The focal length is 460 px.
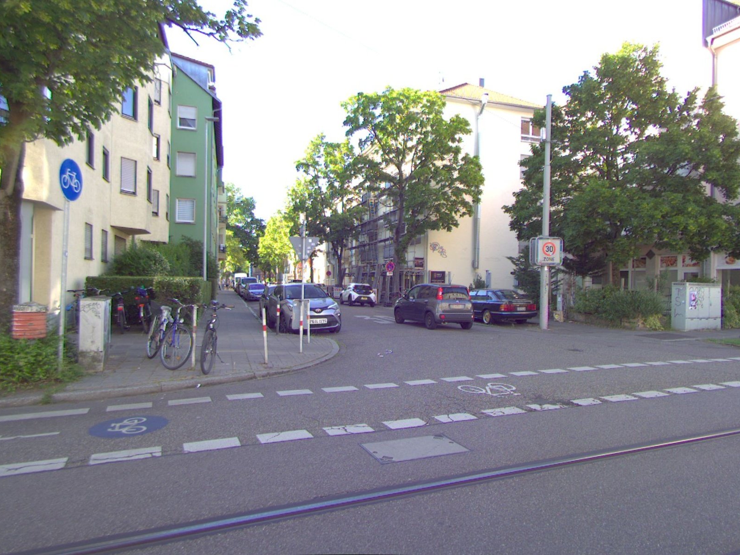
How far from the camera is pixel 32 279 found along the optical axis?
34.7 feet

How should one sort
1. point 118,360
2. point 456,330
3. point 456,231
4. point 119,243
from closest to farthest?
point 118,360 → point 456,330 → point 119,243 → point 456,231

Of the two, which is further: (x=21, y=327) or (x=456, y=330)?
(x=456, y=330)

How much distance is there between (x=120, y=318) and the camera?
37.2ft

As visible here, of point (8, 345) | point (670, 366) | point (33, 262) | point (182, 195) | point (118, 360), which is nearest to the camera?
point (8, 345)

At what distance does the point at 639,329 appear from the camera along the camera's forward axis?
1539 centimetres

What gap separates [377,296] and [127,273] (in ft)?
79.5

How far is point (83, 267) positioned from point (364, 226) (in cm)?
3095

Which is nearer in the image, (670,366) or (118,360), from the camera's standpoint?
(118,360)

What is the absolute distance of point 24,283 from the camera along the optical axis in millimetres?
9572

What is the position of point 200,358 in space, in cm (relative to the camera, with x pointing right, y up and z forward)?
(-293, -134, 776)

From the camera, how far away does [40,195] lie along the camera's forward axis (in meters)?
9.60

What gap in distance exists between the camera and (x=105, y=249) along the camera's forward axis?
1593 centimetres

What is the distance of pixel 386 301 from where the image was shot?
30304mm

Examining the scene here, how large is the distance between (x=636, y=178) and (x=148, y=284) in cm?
2121

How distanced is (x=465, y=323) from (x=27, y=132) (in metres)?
12.9

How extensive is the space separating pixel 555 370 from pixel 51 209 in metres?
11.7

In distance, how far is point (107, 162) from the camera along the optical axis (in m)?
16.0

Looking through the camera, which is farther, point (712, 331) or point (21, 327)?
point (712, 331)

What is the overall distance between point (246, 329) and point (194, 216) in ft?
64.4

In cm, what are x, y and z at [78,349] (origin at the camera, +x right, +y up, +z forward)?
(-439, -105, 672)

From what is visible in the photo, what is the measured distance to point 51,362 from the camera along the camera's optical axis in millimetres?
6124

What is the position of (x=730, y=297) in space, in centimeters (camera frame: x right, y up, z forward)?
(1412, -76, 1831)
